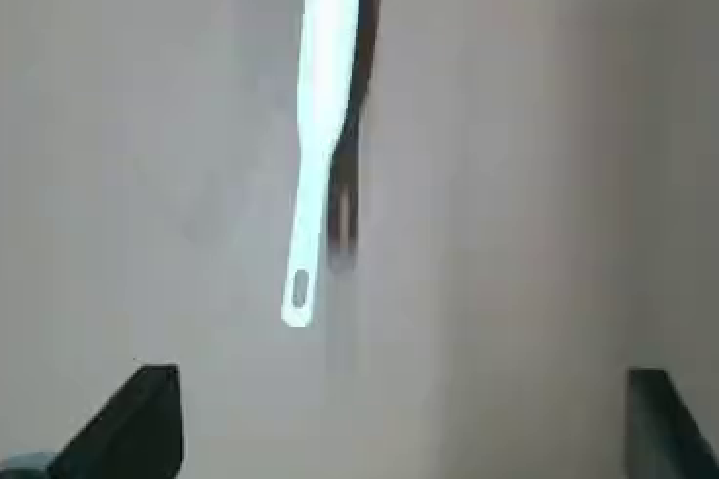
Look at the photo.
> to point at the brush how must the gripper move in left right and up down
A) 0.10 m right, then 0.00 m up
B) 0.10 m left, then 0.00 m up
B)
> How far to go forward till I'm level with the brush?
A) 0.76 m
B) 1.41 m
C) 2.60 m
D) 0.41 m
D)
